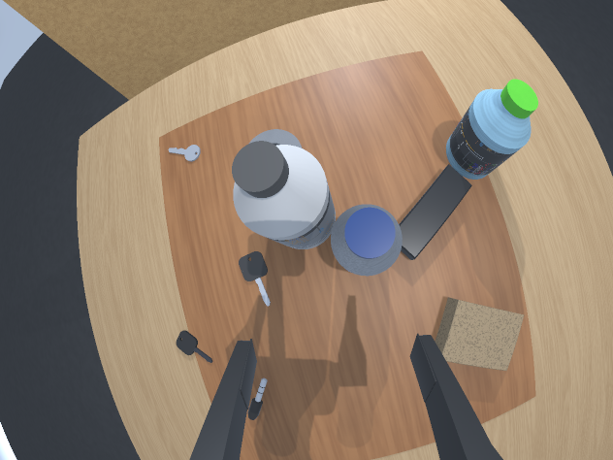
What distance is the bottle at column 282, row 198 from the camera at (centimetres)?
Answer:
16.4 cm
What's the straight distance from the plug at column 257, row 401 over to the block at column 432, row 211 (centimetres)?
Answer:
26.8 cm
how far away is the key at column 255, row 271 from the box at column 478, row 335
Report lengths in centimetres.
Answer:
23.4 cm
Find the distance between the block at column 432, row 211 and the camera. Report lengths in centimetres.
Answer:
25.2 cm
